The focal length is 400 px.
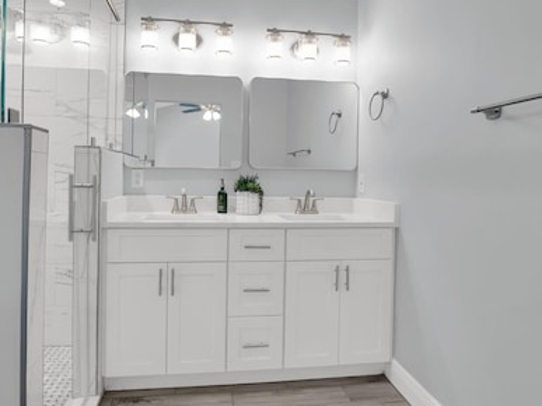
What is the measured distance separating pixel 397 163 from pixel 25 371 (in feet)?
6.26

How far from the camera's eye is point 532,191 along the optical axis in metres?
1.32

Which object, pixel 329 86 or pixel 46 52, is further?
pixel 329 86

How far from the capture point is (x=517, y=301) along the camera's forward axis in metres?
1.41

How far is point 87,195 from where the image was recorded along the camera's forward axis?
1792 millimetres

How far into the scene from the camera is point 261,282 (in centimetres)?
214

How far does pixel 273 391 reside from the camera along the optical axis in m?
2.16

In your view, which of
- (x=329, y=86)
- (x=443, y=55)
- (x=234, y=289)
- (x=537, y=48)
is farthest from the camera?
(x=329, y=86)

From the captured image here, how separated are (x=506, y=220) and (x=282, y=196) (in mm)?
1486

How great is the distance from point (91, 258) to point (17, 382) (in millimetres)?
978

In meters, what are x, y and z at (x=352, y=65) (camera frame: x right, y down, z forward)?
(0.56, -0.96, 2.76)

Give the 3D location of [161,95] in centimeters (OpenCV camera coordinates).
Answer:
(-70, -69, 252)

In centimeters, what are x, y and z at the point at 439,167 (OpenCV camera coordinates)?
(75, -17, 184)

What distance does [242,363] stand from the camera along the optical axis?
2144 mm

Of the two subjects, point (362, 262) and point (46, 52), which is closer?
point (46, 52)

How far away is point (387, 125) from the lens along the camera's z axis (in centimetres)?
235

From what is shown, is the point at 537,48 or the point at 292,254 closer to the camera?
the point at 537,48

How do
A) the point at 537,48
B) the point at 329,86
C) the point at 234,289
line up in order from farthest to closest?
the point at 329,86 → the point at 234,289 → the point at 537,48

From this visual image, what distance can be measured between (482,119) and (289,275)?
1.17 metres

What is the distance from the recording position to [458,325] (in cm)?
172

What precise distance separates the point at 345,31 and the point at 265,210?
4.43 feet

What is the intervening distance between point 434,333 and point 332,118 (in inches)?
57.9

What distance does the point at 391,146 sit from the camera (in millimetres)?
2305
